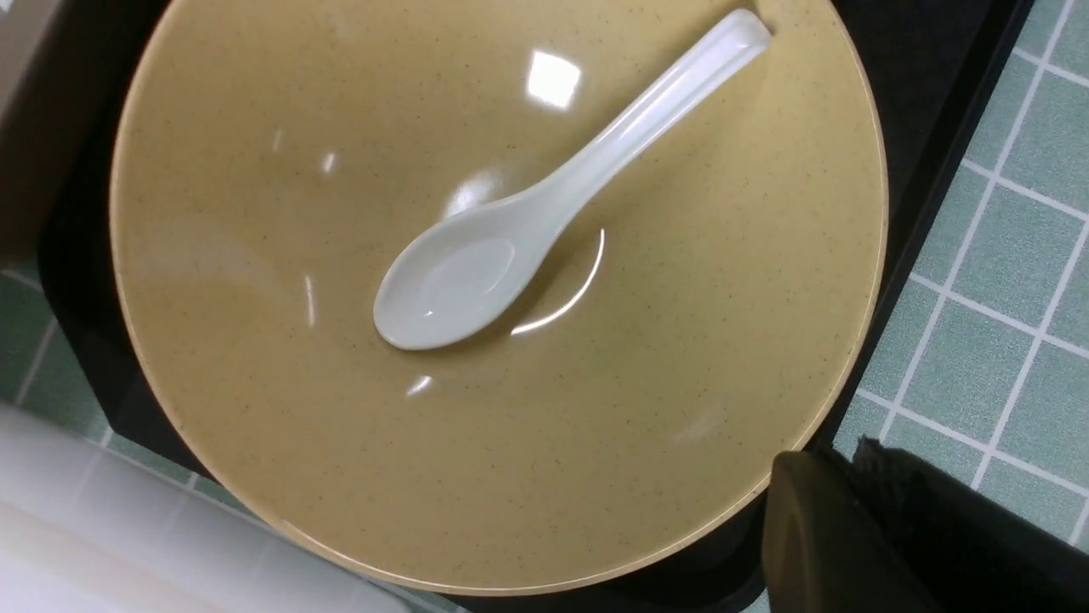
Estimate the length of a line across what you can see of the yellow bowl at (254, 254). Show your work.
Real size ≈ 21.5 cm
Edges: (120, 297), (869, 297)
Apparent size = 869 − 120 = 749 px
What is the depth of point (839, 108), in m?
0.220
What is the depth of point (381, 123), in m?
0.282
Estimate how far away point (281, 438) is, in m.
0.240
